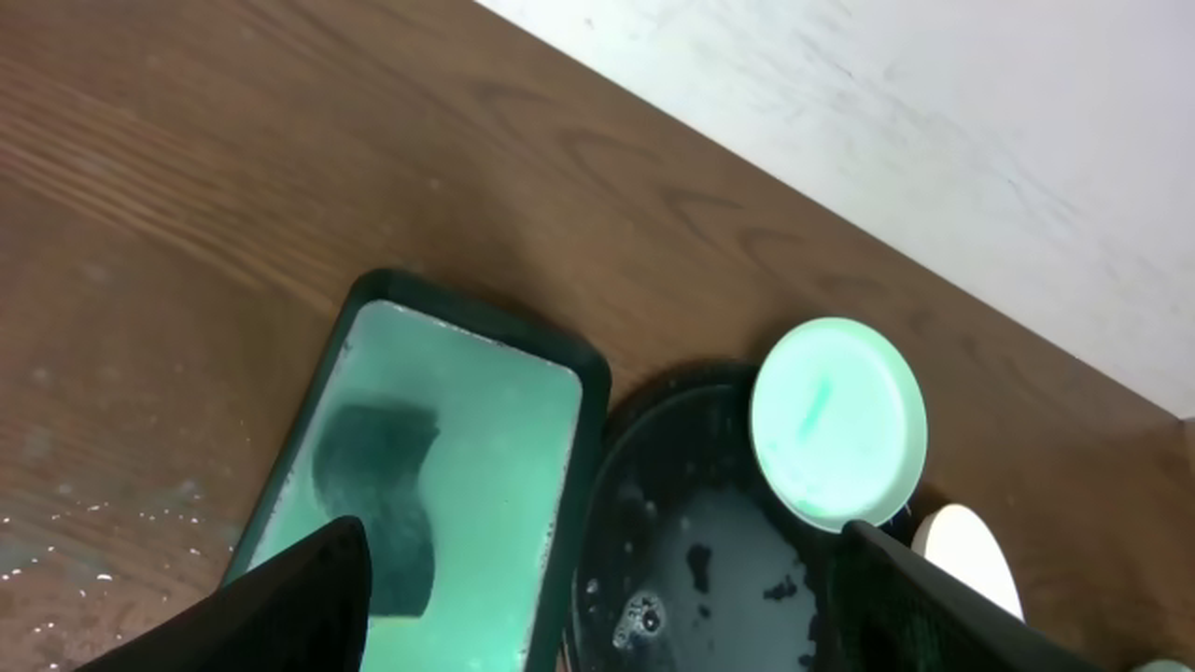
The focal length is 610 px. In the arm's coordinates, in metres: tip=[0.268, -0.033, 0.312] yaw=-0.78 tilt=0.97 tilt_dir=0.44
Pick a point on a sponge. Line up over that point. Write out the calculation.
Sponge: pixel (383, 495)
Where the gripper would land: (356, 592)
Error right in the image ≈ 0.007 m
Error up in the image ≈ 0.057 m
Image right, in the arm's axes = (cos(yaw), sin(yaw)) = (cos(-0.78), sin(-0.78)) = (0.711, -0.703)
Image up, in the arm's axes = (-sin(yaw), cos(yaw)) = (0.703, 0.711)
Move = error right * image right + error up * image up = 0.007 * (0.711, -0.703) + 0.057 * (0.703, 0.711) = (0.045, 0.036) m
New position = tip + move = (0.268, -0.033) + (0.045, 0.036) = (0.313, 0.003) m
Distance to move = sqrt(0.045^2 + 0.036^2) = 0.058 m
Lined up already (within 0.02 m)? 0.058 >= 0.02, so no
